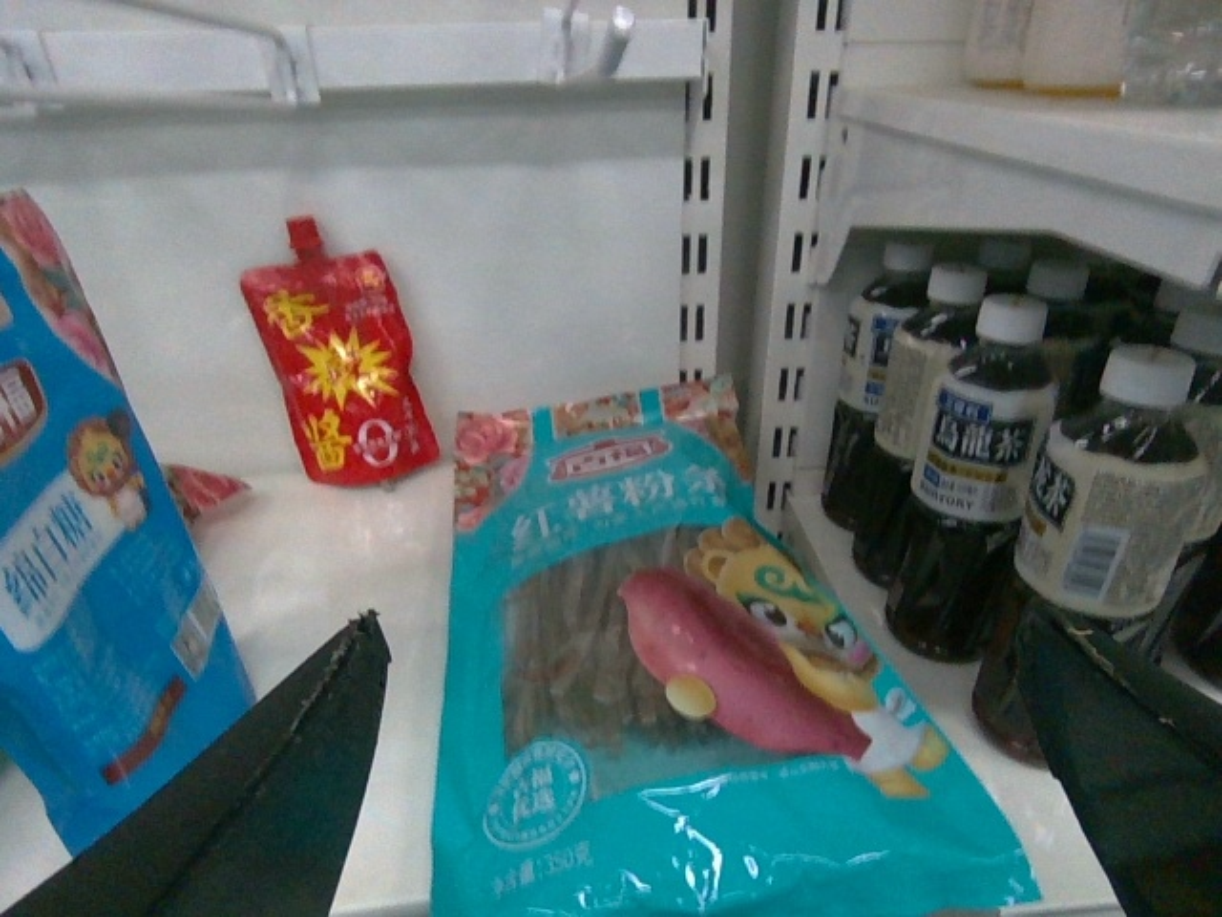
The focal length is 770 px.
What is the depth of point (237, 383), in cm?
51.9
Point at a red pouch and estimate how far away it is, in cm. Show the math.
Pixel: (340, 373)
Edge pixels: (293, 218), (385, 481)
Apparent size = sqrt((385 - 293)**2 + (481 - 218)**2) = 279 px
True size ~ 17.6 cm
Depth = focal length * true size / apparent size = 770 * 17.6 / 279 = 48.6 cm
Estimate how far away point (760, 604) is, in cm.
35.4
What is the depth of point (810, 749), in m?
0.285
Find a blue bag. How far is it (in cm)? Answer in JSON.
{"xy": [86, 595], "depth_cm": 26.6}
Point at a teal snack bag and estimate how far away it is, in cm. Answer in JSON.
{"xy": [669, 709], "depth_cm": 30.0}
